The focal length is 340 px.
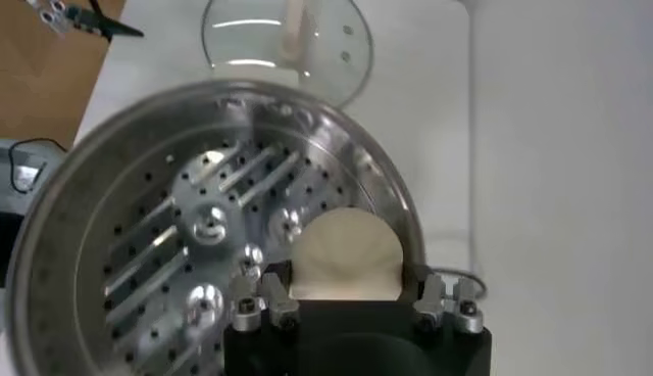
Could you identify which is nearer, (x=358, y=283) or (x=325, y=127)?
(x=358, y=283)

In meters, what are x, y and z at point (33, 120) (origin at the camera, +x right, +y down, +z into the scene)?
(-1.047, -0.244, 1.167)

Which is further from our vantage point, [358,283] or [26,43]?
[26,43]

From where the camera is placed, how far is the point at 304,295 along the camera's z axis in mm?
213

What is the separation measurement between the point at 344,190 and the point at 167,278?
0.19 m

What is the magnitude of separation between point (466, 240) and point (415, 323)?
428mm

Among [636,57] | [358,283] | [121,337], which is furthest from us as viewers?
[636,57]

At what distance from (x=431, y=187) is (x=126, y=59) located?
0.51 meters

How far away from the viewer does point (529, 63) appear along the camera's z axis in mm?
486

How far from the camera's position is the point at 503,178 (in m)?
0.50

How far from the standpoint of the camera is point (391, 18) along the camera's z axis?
24.33 inches

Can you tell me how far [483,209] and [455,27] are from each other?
367 millimetres

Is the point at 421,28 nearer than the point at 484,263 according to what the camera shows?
No

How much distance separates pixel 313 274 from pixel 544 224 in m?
0.34

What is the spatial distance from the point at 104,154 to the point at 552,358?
0.49m

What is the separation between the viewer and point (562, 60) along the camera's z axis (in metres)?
0.43

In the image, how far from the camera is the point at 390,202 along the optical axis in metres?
0.29

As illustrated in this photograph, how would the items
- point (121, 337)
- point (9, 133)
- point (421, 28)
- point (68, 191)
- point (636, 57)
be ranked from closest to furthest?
point (68, 191) → point (121, 337) → point (636, 57) → point (421, 28) → point (9, 133)

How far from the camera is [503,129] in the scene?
0.52 m

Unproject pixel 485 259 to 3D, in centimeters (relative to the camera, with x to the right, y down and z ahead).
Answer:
(23.8, 10.7, 51.1)

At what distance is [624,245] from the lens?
32.4cm

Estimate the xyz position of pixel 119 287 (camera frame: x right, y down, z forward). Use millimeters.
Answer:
(-184, 86, 290)

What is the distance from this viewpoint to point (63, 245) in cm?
26.2
